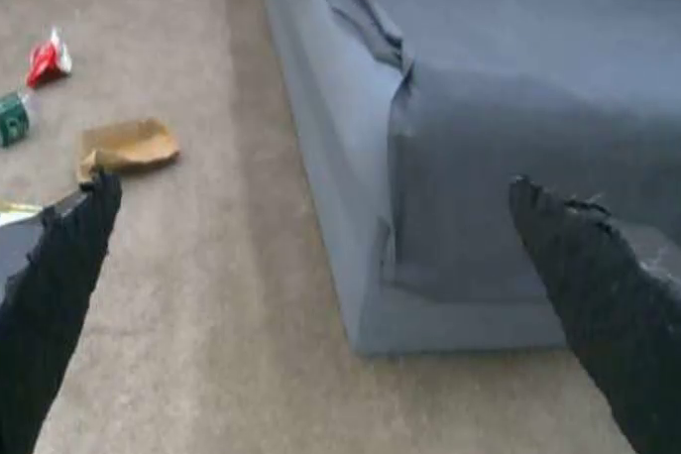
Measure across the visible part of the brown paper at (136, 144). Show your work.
Physical size: about 16.9 cm
Opposite edges: (78, 157), (172, 136)
Apparent size = sqrt((172 - 78)^2 + (157 - 136)^2) = 96 px
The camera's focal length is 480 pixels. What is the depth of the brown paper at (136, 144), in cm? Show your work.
Distance = focal length * physical size / apparent size = 480 * 16.9 / 96 = 84.5 cm
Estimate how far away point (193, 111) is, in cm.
105.4
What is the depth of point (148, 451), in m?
0.529
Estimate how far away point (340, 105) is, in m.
0.580
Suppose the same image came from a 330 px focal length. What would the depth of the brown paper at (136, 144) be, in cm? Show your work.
Distance = focal length * physical size / apparent size = 330 * 16.9 / 96 = 58.1 cm
